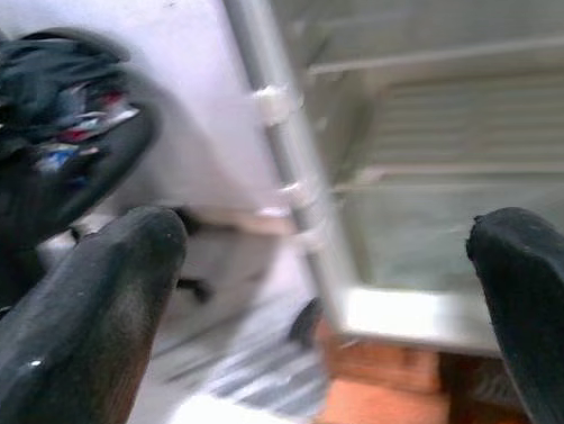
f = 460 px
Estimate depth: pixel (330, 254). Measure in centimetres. Estimated at 62.0 centimetres.
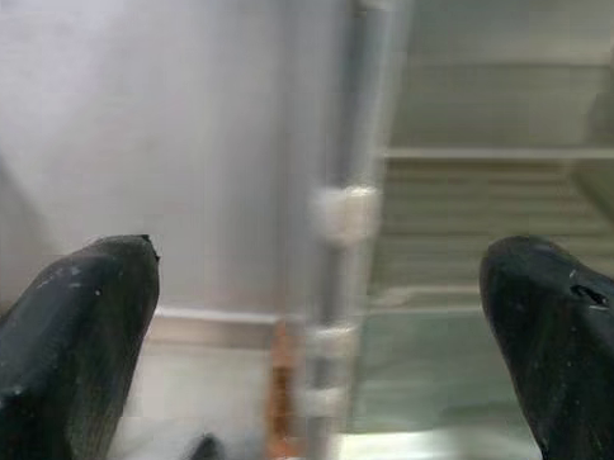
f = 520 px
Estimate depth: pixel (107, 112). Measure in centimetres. Estimated at 77.5 centimetres.
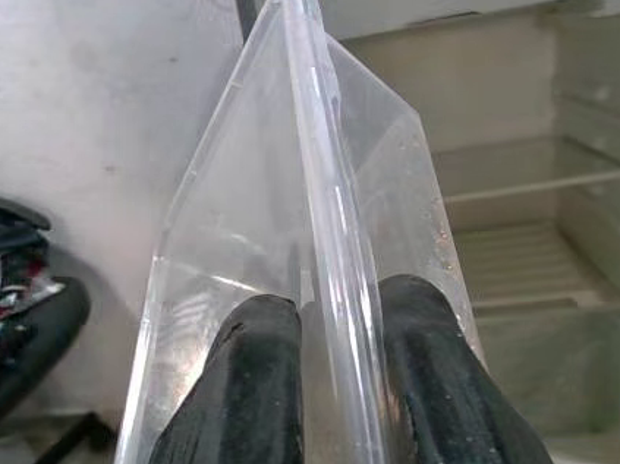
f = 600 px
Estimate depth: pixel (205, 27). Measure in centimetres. Estimated at 100.0 centimetres.
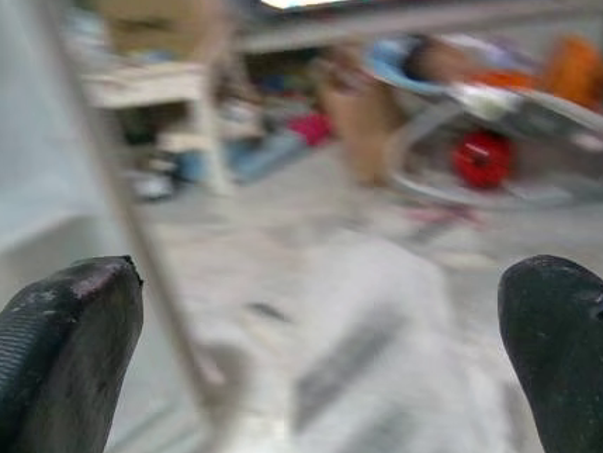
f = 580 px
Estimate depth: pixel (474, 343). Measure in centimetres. Estimated at 106.7 centimetres.
